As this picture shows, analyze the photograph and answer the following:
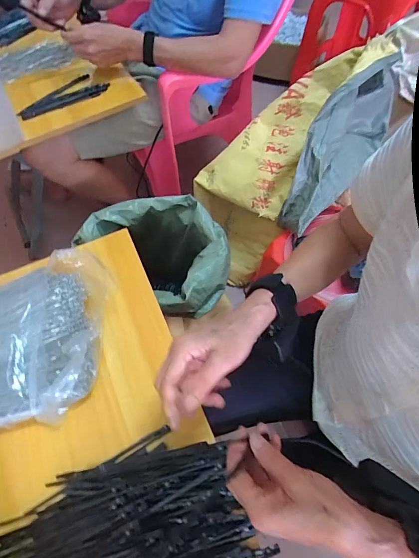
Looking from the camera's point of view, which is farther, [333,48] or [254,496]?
[333,48]

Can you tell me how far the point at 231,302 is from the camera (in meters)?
1.03

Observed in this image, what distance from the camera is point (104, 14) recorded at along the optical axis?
88.3cm

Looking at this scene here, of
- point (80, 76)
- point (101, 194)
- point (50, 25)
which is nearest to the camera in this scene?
point (50, 25)

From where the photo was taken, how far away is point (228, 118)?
102.7 cm

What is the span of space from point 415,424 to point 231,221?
0.72 metres

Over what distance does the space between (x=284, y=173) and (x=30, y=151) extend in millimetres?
574

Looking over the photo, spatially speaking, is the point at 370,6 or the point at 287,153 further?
the point at 370,6

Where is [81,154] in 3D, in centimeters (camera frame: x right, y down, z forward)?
(-31.7, -30.9, 85.8)

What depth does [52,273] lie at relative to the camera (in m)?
0.52

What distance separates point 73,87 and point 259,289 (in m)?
0.69

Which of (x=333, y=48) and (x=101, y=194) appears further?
(x=333, y=48)

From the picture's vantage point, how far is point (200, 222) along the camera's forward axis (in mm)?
783

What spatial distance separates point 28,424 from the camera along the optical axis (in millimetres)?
438

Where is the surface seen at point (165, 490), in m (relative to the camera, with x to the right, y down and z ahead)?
(-0.046, 0.219, 0.359)

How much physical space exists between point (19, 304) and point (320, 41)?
153.0cm

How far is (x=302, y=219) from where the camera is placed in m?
0.78

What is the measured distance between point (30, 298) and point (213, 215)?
56.1cm

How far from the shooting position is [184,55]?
2.428 ft

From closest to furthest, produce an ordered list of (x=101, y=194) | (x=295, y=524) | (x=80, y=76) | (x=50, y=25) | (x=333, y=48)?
(x=295, y=524), (x=50, y=25), (x=80, y=76), (x=101, y=194), (x=333, y=48)

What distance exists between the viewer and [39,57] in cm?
83.4

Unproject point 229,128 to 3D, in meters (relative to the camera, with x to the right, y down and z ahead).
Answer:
(0.062, -0.458, 1.057)

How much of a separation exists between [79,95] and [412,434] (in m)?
0.85
